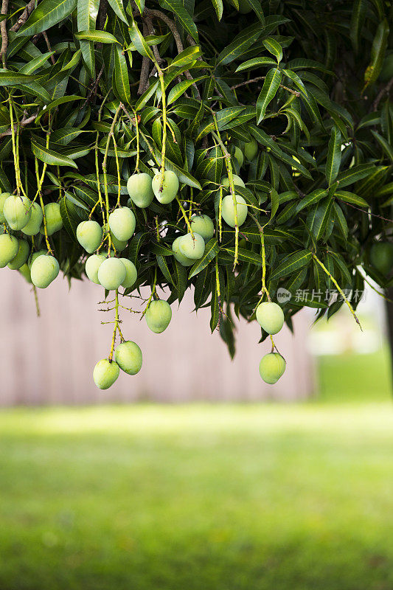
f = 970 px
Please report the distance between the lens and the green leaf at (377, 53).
Around 3.20 m
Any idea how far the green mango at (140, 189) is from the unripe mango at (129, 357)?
Around 0.46 m
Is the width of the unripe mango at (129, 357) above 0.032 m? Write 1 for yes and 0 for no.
1
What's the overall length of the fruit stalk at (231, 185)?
Around 0.42 m
